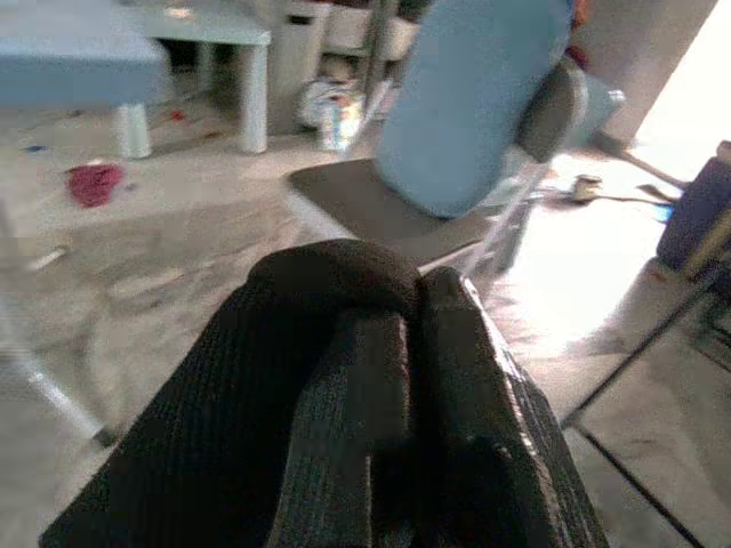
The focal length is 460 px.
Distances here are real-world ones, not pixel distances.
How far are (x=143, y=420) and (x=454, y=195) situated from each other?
854 mm

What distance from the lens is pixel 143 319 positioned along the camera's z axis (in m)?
1.091

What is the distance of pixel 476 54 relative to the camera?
85.6 cm

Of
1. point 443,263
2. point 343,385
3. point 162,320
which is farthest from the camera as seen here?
point 162,320

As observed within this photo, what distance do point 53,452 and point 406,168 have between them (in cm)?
84.7

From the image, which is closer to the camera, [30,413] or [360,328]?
[360,328]

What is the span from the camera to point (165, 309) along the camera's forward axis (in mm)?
1123

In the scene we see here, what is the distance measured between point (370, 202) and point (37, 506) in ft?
2.580

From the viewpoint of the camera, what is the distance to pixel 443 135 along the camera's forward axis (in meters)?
0.892

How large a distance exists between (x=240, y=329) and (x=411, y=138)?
90.4cm

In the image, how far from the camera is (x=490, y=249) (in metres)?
0.897

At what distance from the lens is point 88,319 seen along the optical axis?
3.474 feet

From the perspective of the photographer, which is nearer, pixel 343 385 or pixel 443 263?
pixel 343 385

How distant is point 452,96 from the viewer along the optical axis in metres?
0.881

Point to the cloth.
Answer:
[320,343]

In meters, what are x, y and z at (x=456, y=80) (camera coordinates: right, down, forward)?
(0.169, -0.357, 0.876)

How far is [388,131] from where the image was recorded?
3.160ft

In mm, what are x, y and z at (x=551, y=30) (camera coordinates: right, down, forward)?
(319, -413, 800)
